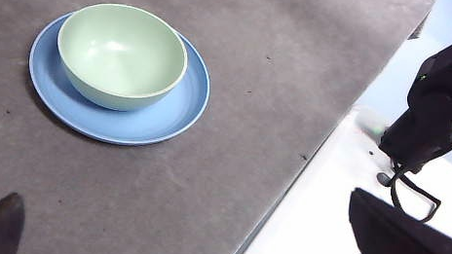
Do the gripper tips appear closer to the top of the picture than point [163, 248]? Yes.
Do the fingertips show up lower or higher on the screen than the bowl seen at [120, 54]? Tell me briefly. In the image, the fingertips appear lower than the bowl seen at [120, 54].
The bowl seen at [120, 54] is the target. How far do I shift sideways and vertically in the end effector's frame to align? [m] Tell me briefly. Go 0.082m left and 0.066m down.
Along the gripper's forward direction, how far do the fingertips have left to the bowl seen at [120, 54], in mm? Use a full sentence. The along-axis distance from the fingertips to the bowl seen at [120, 54] works out to 403mm.
